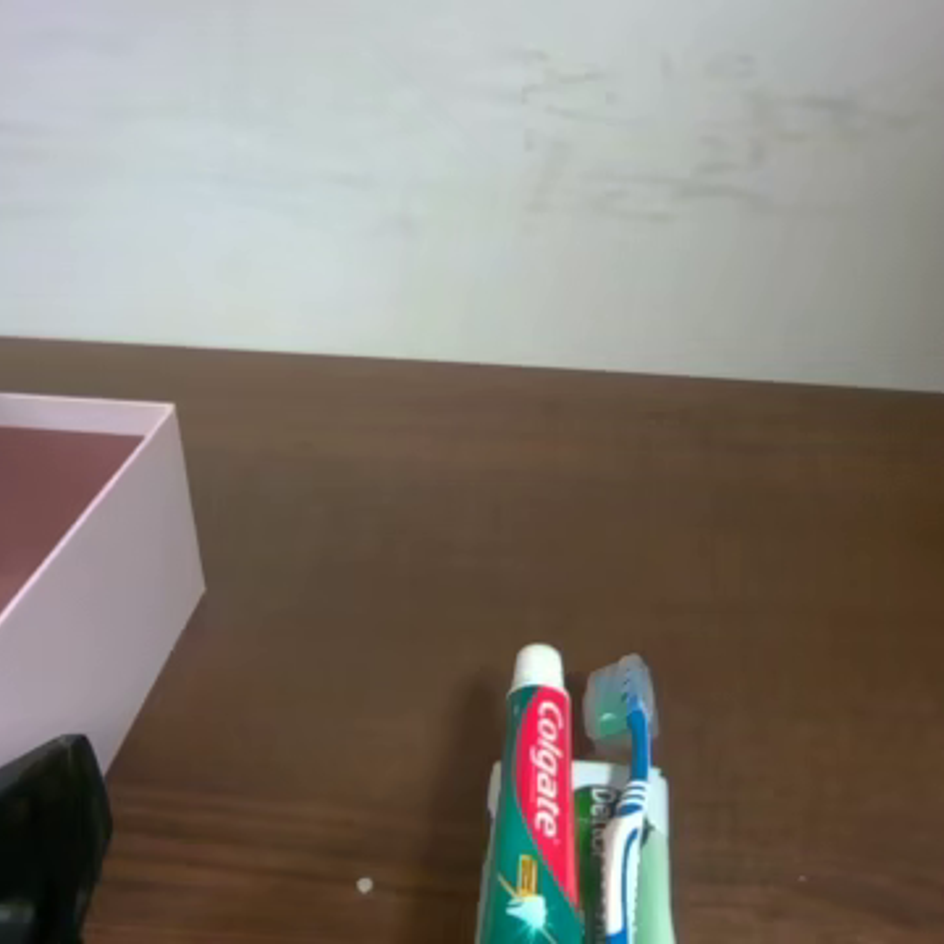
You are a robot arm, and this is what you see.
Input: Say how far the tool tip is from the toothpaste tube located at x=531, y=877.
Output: Approximately 14.2 centimeters.
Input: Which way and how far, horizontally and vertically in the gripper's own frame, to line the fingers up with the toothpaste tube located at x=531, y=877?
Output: Right: 0.4 centimeters, down: 11.5 centimeters.
